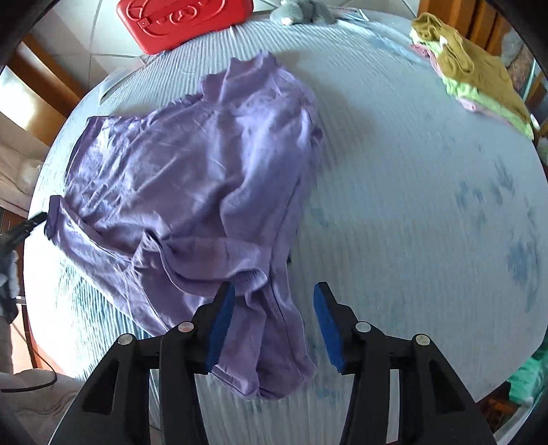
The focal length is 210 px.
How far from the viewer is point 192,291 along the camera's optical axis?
16.9 cm

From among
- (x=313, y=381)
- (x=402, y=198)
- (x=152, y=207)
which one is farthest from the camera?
(x=152, y=207)

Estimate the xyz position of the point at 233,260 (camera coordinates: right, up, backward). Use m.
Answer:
(-0.032, -0.024, -0.169)

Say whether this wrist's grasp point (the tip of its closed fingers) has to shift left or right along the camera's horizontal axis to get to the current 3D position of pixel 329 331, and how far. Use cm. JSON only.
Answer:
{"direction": "right", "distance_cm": 2.4}

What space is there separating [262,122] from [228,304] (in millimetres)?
173

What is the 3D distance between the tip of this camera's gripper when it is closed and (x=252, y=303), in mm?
46

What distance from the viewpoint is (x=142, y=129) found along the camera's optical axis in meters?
0.23

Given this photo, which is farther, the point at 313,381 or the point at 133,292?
the point at 133,292

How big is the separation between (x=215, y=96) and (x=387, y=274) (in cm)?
28.5

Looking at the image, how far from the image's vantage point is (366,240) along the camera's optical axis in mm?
169

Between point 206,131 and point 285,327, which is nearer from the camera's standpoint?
point 285,327

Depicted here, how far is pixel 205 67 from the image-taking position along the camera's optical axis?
0.904 ft

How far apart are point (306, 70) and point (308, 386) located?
375mm

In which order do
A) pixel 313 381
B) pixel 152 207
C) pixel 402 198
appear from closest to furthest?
pixel 313 381 < pixel 402 198 < pixel 152 207

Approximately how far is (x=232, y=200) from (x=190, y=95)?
0.19 metres

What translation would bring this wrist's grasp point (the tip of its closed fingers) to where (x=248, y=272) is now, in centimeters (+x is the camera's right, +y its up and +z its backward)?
(-2.1, 0.4, -3.5)

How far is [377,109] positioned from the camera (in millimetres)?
199

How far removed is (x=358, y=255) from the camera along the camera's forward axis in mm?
167

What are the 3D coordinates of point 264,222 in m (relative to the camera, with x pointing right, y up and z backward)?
(-0.007, 0.008, -0.181)

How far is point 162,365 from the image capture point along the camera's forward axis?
2.08 inches

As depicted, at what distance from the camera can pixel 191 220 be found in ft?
0.62

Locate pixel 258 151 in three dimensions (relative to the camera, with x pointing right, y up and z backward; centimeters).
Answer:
(-1.3, 7.3, -18.1)

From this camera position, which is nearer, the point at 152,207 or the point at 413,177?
the point at 413,177

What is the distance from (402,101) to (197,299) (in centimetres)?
32.9

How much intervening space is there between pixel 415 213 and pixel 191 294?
216mm

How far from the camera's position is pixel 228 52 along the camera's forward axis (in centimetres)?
28.0

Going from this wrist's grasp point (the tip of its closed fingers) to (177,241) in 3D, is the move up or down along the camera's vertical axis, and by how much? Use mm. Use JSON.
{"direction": "up", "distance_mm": 27}
